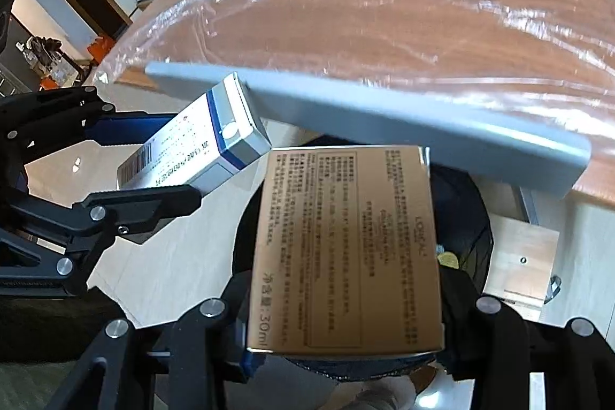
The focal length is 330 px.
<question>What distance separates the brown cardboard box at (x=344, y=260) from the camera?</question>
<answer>Around 75 mm.</answer>
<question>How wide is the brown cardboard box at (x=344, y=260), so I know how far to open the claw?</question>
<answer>I'd put it at 44 mm.</answer>
